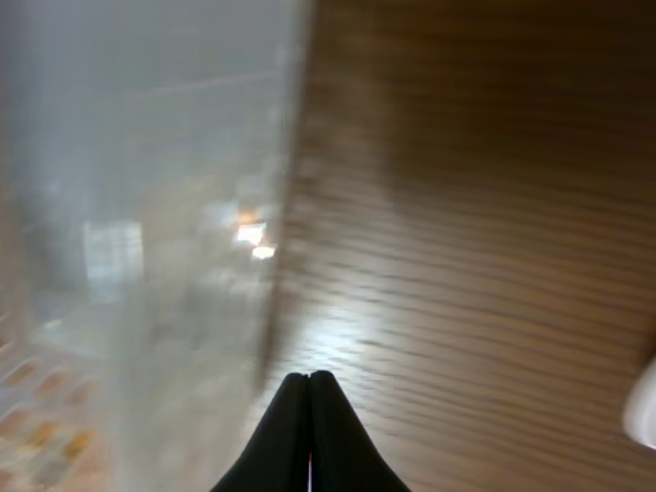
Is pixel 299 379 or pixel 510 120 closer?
pixel 299 379

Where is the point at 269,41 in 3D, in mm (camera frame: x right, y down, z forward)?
(-16, -56, 120)

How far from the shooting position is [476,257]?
0.434ft

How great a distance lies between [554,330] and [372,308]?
0.178 feet

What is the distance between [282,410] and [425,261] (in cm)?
7.6

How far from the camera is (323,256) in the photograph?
0.466 ft

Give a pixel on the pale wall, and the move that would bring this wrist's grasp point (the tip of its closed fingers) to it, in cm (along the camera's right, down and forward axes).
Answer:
[142, 205], offset (-5.7, -4.8, 5.3)

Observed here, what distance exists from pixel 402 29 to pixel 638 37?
0.053 m

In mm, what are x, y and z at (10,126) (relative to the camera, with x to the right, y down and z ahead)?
(-110, -41, 146)

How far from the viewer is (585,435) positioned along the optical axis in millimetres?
147

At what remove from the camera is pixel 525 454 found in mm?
155

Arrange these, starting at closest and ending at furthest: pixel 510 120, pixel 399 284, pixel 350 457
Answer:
1. pixel 350 457
2. pixel 510 120
3. pixel 399 284

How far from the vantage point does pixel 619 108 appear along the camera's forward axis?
110 millimetres

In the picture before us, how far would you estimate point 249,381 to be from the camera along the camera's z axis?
169 millimetres

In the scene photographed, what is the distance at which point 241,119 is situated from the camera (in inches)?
5.11

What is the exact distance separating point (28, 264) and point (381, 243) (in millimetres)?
139

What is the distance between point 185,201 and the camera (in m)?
0.144

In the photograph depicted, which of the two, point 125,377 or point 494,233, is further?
point 125,377
